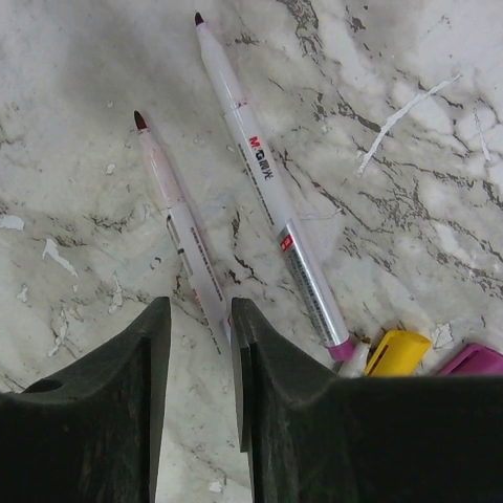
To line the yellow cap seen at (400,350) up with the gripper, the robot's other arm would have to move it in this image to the left.
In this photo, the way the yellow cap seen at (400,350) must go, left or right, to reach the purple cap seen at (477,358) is right.
